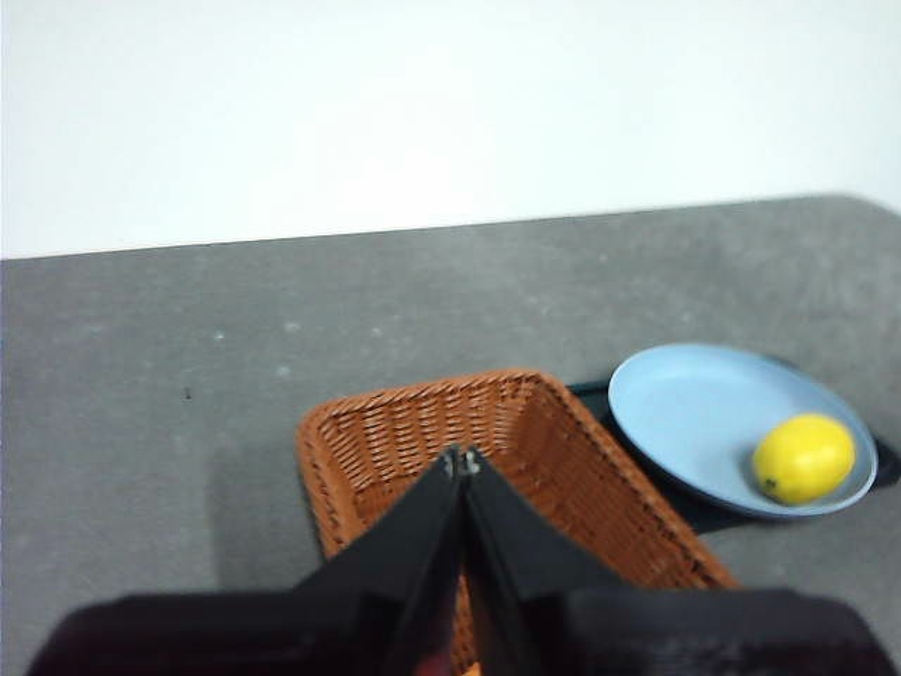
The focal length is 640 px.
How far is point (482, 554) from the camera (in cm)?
9.7
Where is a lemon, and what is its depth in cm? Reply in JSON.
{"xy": [805, 457], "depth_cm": 45.6}
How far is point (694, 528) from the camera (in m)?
0.446
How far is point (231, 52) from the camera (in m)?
0.633
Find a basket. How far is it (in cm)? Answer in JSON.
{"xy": [368, 444], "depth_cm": 43.9}
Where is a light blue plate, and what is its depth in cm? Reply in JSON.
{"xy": [696, 407], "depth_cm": 55.7}
